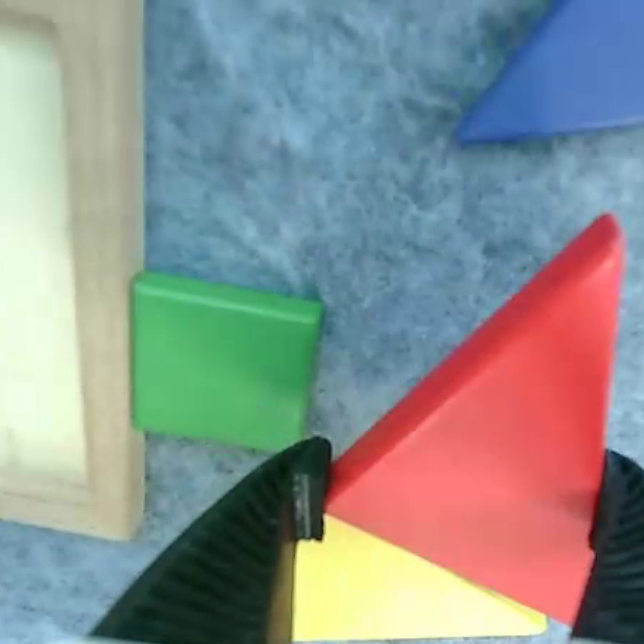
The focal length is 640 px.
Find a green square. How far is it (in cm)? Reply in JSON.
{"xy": [224, 362], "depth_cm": 12.6}
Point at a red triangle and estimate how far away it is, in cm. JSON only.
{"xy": [507, 427], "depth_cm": 10.3}
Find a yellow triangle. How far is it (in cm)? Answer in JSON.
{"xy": [393, 587], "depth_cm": 15.6}
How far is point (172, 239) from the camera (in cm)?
12.4
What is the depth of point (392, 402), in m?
0.138
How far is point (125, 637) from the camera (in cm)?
7.5
